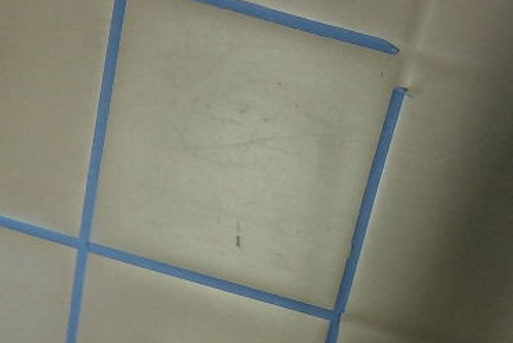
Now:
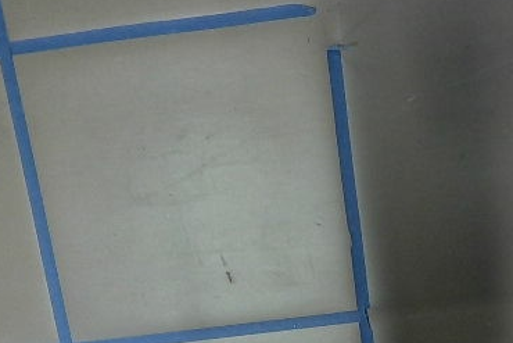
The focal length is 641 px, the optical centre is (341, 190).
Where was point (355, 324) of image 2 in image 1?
[327, 321]
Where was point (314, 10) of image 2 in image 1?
[396, 51]
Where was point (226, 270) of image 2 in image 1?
[237, 234]
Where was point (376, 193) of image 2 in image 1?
[387, 223]
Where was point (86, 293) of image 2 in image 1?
[115, 206]
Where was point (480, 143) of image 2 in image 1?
[491, 218]
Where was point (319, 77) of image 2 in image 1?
[379, 108]
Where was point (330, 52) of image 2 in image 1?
[396, 92]
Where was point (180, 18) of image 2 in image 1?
[282, 12]
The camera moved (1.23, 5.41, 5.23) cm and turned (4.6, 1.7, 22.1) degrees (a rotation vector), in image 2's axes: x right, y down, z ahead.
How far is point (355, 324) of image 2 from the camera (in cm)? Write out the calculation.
Same point in image 1: (327, 321)
Lens distortion: small
Corrected for the turn = (327, 321) rotated by (-4.6, -1.7, -22.1) degrees = (369, 374)
Shift in y = 374 - 324 = 50 px
Pixels from centre = 374 - 190 = 184 px
Depth = (focal length · move down - pixels from centre · move ahead) / shift = (641 · 5.41 - 184 · 5.23) / 50 = (3467.81 - 962.32) / 50 = 2505.49 / 50 = 50.1 cm
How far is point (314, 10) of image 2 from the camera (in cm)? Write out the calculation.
Same point in image 1: (396, 51)
Lens distortion: small
Corrected for the turn = (396, 51) rotated by (-4.6, -1.7, -22.1) degrees = (331, 96)
Shift in y = 96 - 10 = 86 px
Pixels from centre = 96 - 190 = -94 px
Depth = (focal length · move down - pixels from centre · move ahead) / shift = (641 · 5.41 - (-94) · 5.23) / 86 = (3467.81 - (-491.62)) / 86 = 3959.43 / 86 = 46.0 cm
